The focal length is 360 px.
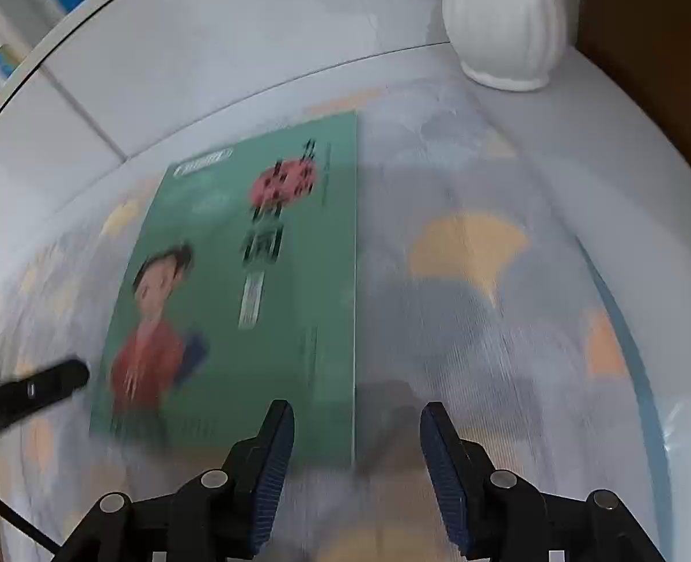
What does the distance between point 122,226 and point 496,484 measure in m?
0.299

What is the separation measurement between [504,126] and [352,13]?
180 mm

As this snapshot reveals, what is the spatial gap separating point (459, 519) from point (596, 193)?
0.577 ft

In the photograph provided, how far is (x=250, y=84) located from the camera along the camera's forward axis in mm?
302

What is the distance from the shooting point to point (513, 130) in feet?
0.619

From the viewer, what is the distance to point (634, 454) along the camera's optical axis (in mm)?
92

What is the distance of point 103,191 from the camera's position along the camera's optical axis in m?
0.302

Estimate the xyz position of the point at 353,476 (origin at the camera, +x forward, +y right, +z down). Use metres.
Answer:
(0.118, 0.003, 0.072)

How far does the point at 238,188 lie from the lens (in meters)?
0.220

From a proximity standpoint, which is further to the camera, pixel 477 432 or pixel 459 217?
pixel 459 217

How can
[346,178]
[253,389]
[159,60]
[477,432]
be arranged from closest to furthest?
[477,432] < [253,389] < [346,178] < [159,60]

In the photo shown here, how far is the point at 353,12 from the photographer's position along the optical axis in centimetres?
25.1

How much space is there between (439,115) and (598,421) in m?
0.195

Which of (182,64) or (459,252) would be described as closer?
(459,252)

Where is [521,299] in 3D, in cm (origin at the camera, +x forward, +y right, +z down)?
(13.5, 7.3, 0.6)

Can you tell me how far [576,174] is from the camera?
0.162m

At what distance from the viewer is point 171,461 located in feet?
0.453

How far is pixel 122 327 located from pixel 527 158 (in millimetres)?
261

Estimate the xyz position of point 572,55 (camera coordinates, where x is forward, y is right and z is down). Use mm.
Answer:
(228, 203, -216)

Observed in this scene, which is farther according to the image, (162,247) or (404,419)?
(162,247)

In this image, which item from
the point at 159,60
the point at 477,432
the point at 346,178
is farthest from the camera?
the point at 159,60

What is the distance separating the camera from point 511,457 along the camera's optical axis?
10.7 cm

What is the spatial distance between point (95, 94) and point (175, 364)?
0.306m
